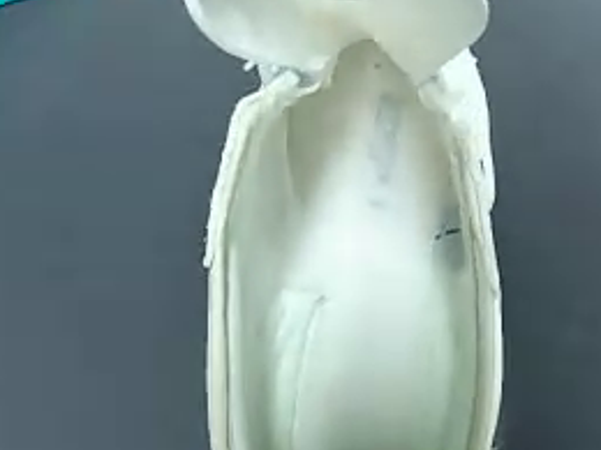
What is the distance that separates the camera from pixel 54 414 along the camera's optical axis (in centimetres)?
20.0

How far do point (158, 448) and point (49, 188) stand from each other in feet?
0.521

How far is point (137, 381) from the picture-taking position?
203mm

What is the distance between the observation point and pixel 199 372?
20.3 centimetres

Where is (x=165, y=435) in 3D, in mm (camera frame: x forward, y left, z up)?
(192, 62, -86)

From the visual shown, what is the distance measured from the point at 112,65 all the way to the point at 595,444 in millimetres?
350

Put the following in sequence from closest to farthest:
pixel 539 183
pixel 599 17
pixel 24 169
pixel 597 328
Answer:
1. pixel 597 328
2. pixel 539 183
3. pixel 24 169
4. pixel 599 17

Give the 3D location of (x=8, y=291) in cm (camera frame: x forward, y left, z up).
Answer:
(23.1, 16.1, -2.4)

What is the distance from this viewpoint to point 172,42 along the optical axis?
0.978 feet

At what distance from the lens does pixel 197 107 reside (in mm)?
269

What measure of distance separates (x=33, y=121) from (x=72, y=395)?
7.13 inches

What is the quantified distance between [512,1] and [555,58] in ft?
0.205

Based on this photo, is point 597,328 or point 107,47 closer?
point 597,328

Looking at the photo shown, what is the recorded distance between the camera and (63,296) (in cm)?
22.6

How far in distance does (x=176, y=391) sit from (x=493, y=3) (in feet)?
1.018

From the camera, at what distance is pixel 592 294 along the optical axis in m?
0.204

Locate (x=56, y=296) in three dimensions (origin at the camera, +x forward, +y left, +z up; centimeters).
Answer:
(22.6, 12.5, -2.8)

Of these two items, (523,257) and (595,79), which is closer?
(523,257)

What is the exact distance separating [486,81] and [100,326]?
0.244 meters

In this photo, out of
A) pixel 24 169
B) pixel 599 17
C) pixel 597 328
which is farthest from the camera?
pixel 599 17

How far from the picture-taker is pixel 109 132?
0.268 m

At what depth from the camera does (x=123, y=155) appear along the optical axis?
0.850ft

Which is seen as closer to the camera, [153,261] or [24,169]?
[153,261]
